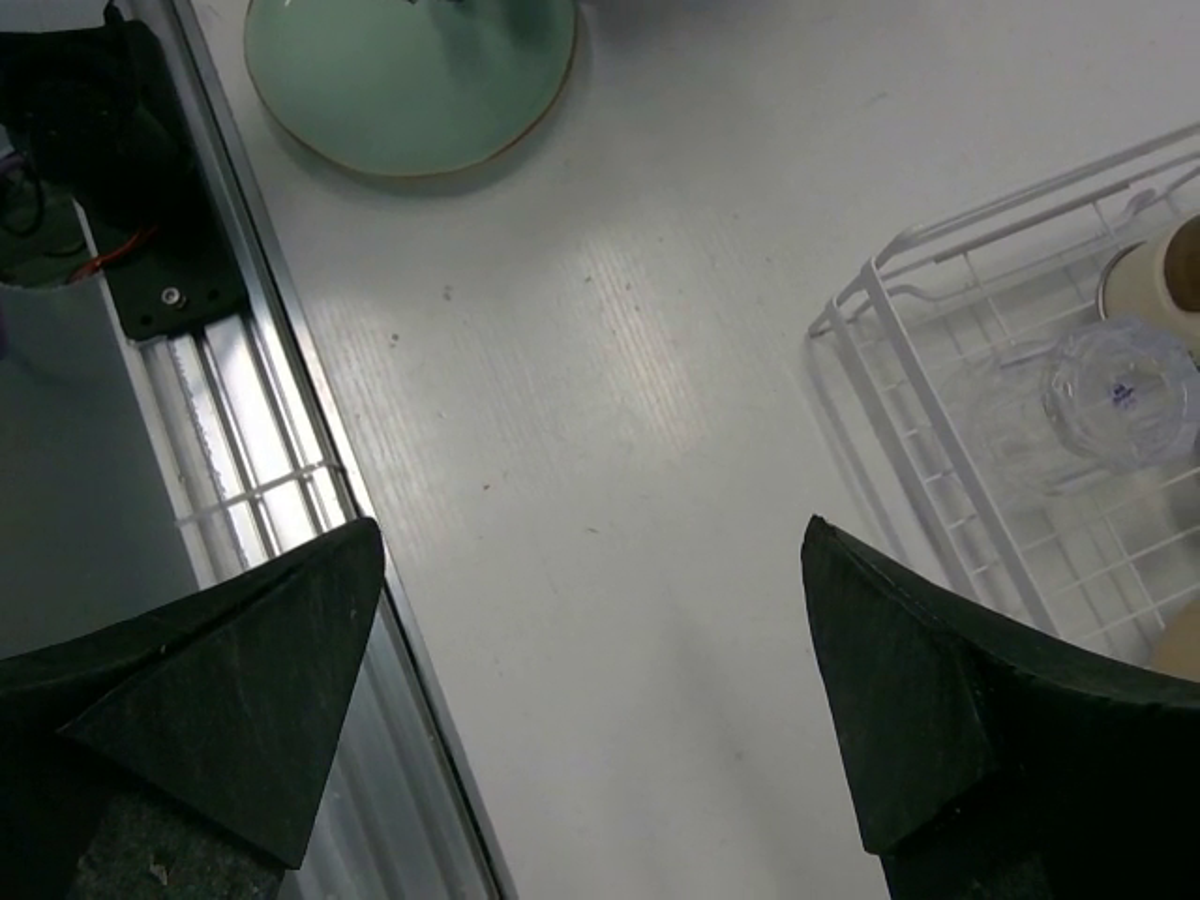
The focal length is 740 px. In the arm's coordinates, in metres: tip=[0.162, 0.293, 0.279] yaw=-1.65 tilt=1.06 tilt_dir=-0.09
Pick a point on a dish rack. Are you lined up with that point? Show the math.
Dish rack: pixel (1097, 567)
Spot straight below the gripper: (604, 566)
Error right in the image ~ 0.283 m
Error up in the image ~ -0.001 m
Image right, in the arm's axes = (cos(yaw), sin(yaw)) = (cos(-1.65), sin(-1.65)) = (-0.079, -0.997)
Image up, in the arm's axes = (-sin(yaw), cos(yaw)) = (0.997, -0.079)
Move = error right * image right + error up * image up = 0.283 * (-0.079, -0.997) + (-0.001) * (0.997, -0.079) = (-0.023, -0.282) m
Goal = tip + move = (0.162, 0.293) + (-0.023, -0.282) = (0.139, 0.011) m
Distance to move = sqrt((-0.023)**2 + (-0.282)**2) = 0.283 m
Lined up (within 0.02 m)? 0.283 >= 0.02, so no
